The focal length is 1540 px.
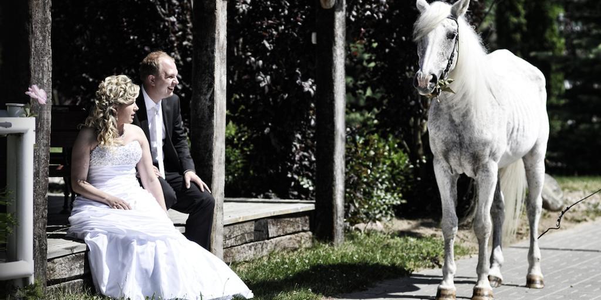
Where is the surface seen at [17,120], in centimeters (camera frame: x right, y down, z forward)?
(-163, -17, 888)

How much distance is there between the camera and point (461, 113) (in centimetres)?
1174

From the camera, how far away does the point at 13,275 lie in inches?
356

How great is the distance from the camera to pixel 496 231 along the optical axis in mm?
13930

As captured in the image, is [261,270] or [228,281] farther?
[261,270]

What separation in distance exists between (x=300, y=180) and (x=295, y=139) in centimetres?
50

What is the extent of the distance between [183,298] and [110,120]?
1463 mm

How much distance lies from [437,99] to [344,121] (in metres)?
4.32

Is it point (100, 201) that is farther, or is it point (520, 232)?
point (520, 232)

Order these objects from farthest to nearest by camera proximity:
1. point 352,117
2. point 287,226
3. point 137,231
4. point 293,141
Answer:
1. point 352,117
2. point 293,141
3. point 287,226
4. point 137,231

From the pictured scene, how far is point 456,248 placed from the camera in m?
16.3

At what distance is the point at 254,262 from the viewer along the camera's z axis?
13.9 metres

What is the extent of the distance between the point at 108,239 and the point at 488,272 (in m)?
3.99

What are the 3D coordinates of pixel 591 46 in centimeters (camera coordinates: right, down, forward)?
(656, -234, 3478)

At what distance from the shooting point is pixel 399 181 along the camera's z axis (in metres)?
20.5

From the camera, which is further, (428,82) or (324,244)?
(324,244)

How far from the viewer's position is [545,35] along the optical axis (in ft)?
137

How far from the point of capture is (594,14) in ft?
117

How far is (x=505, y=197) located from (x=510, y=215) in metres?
0.24

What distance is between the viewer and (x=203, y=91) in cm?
1225

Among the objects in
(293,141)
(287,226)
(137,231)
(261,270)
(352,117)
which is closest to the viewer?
(137,231)

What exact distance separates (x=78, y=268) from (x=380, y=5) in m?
8.91

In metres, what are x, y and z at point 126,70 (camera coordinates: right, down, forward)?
(-2.30, -1.06, 20.34)
